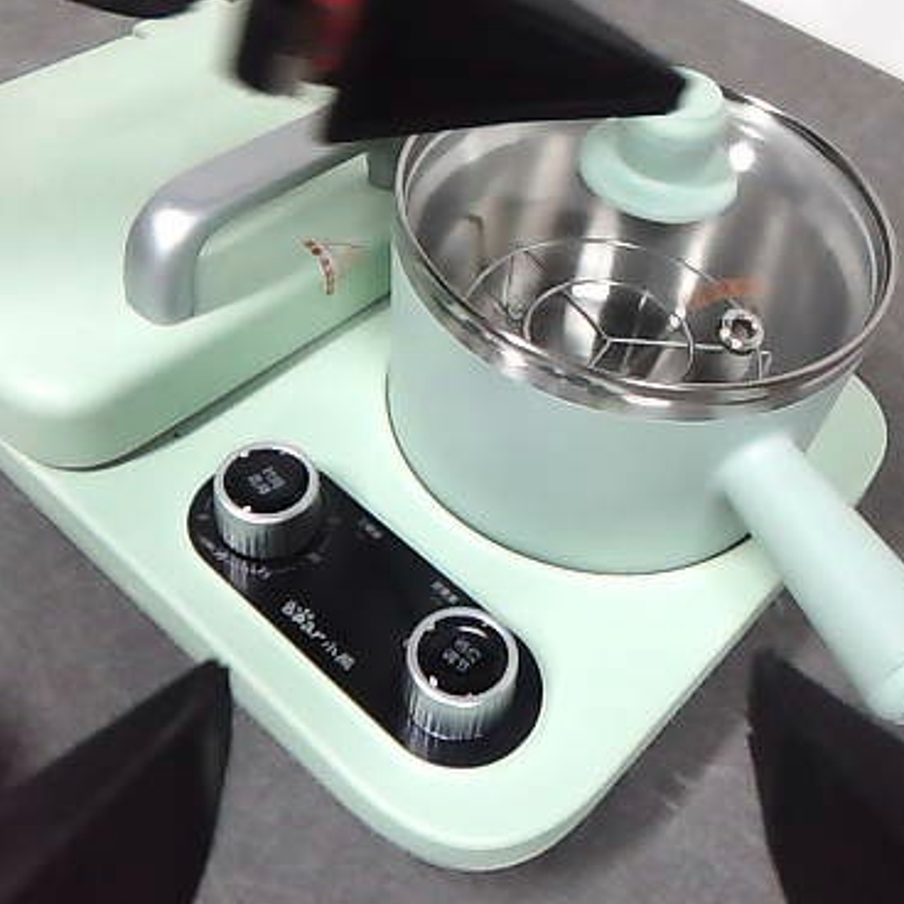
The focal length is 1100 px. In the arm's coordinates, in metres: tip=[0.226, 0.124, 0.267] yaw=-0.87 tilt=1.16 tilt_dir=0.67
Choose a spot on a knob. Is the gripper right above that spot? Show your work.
Knob: at (460, 654)
Where the gripper would land: below the image
Offset right in the image ≈ 0.005 m
Offset up in the image ≈ 0.114 m
Image right, in the arm's axes = (cos(yaw), sin(yaw)) = (cos(-0.87), sin(-0.87)) = (0.645, -0.764)
Image up, in the arm's axes = (-sin(yaw), cos(yaw)) = (0.764, 0.645)
Move = offset right * image right + offset up * image up = 0.005 * (0.645, -0.764) + 0.114 * (0.764, 0.645) = (0.090, 0.070) m
Goal = tip + move = (0.226, 0.124) + (0.090, 0.070) = (0.316, 0.194) m
Distance to move = sqrt(0.090^2 + 0.070^2) = 0.114 m
Lined up (within 0.02 m)? 0.114 >= 0.02, so no
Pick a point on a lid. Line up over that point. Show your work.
Lid: at (691, 261)
Where the gripper would land: below the image
Offset right in the image ≈ 0.079 m
Offset up in the image ≈ 0.253 m
Image right, in the arm's axes = (cos(yaw), sin(yaw)) = (cos(-0.87), sin(-0.87)) = (0.645, -0.764)
Image up, in the arm's axes = (-sin(yaw), cos(yaw)) = (0.764, 0.645)
Move = offset right * image right + offset up * image up = 0.079 * (0.645, -0.764) + 0.253 * (0.764, 0.645) = (0.244, 0.103) m
Goal = tip + move = (0.226, 0.124) + (0.244, 0.103) = (0.470, 0.227) m
Distance to move = sqrt(0.244^2 + 0.103^2) = 0.265 m
Lined up before moving (within 0.02 m)? 0.265 >= 0.02, so no
